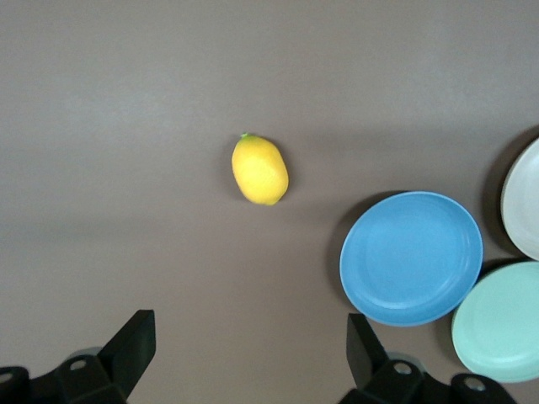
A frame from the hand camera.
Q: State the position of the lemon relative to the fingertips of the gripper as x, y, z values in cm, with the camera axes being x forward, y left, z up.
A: (21.2, 0.5, 10.5)
